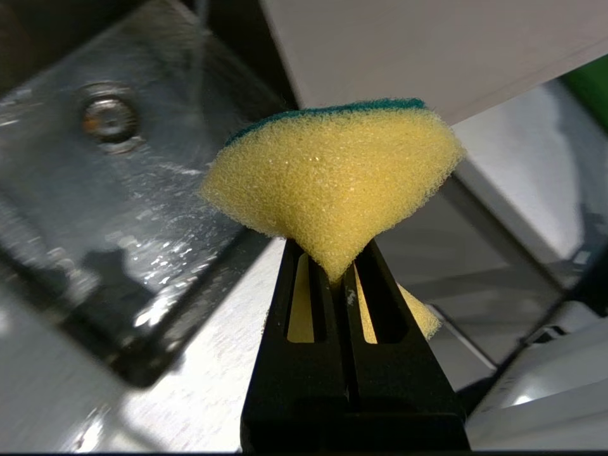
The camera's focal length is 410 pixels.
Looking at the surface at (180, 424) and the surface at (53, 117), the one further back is the surface at (53, 117).
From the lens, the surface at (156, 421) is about 35.2 cm away.
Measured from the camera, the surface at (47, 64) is 56.2 cm away.
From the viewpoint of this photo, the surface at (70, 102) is 56.5 cm away.
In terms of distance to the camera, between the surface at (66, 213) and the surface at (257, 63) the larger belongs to the surface at (257, 63).
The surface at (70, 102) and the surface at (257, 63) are 27.5 cm apart.
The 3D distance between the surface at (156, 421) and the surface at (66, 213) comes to 31.1 cm.
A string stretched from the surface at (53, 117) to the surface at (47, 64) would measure 7.8 cm.
